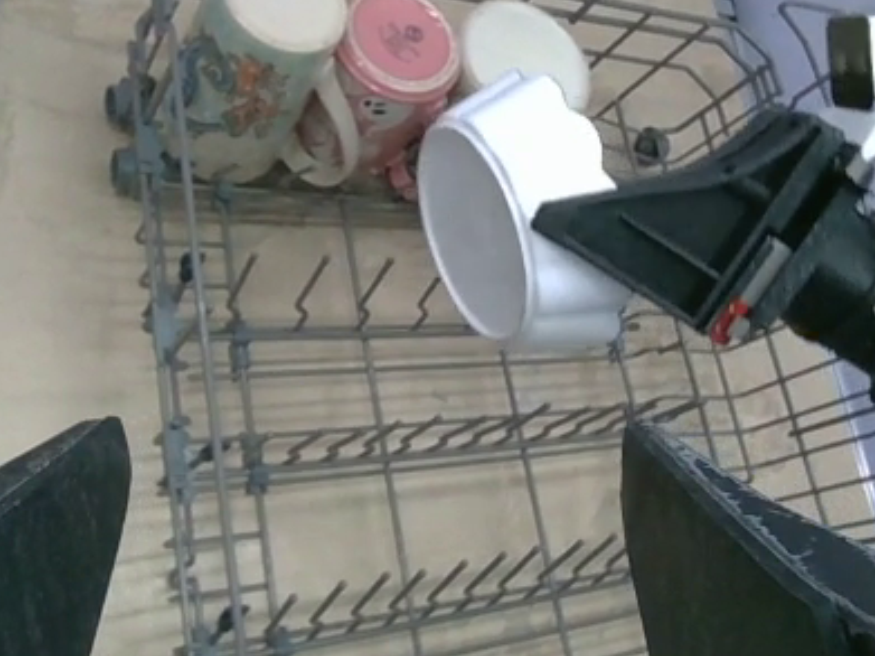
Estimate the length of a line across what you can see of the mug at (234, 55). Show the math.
True size ≈ 7.3 cm
Edges: (192, 33), (309, 94)
Size in the image = √((309 − 192)² + (94 − 33)²) = 132 px
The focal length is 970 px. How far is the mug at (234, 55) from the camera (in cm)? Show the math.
Depth = focal length × true size / size in the image = 970 × 7.3 / 132 = 53.6 cm
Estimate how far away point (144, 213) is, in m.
0.578
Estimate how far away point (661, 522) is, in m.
0.123
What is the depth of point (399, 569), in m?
0.639
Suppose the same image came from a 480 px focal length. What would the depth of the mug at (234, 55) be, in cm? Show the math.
Depth = focal length × true size / size in the image = 480 × 7.3 / 132 = 26.5 cm
